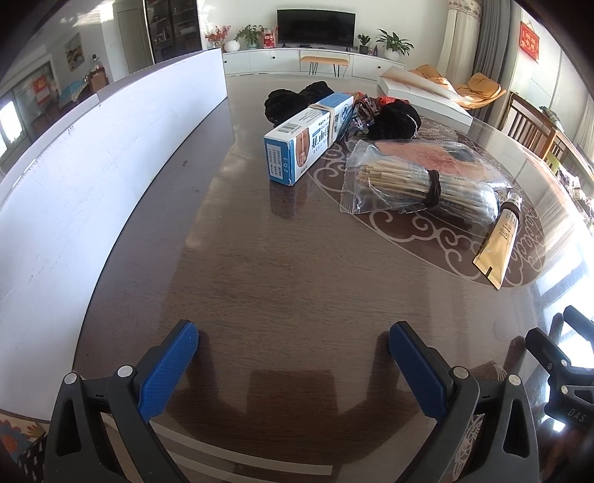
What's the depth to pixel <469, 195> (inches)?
5.2
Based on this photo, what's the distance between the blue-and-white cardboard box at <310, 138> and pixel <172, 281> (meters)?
0.148
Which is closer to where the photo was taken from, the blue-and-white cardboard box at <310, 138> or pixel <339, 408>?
pixel <339, 408>
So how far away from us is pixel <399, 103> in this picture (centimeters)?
21.9
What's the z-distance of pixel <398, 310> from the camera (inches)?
4.8
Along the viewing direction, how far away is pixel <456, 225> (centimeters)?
15.8
